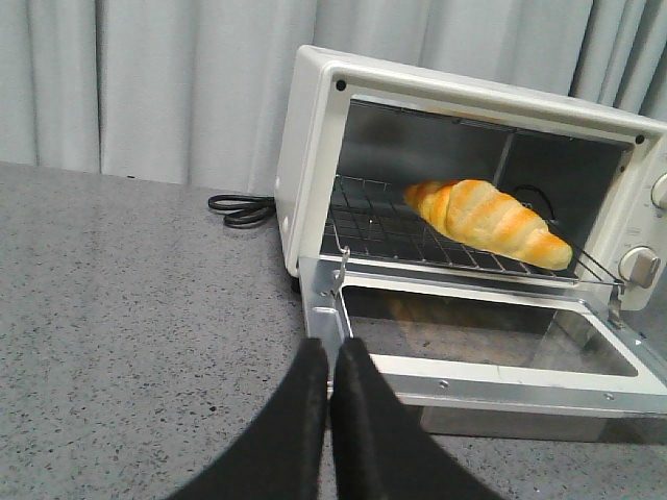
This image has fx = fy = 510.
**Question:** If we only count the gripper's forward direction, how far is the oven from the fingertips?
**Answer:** 28.2 cm

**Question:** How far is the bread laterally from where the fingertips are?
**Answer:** right by 11.9 cm

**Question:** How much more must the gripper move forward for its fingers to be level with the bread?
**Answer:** 31.3 cm

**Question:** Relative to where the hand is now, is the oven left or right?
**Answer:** right

